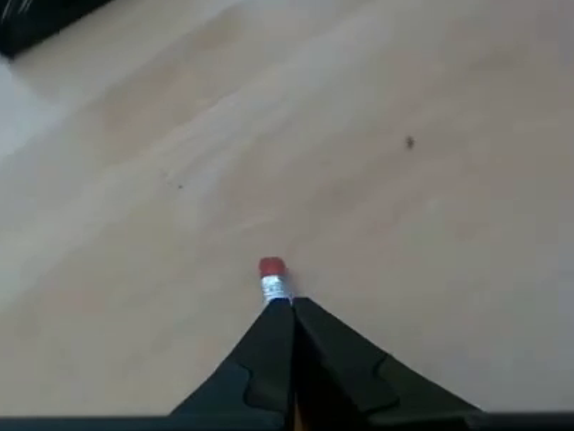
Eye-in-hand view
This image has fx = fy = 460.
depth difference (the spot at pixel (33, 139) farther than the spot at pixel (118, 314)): 5.8 cm
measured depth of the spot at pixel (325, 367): 7.5 cm
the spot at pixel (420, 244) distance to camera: 12.3 cm
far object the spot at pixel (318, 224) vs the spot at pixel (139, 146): The spot at pixel (139, 146)
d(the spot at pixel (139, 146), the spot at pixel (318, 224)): 8.1 cm
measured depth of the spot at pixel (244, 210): 14.4 cm
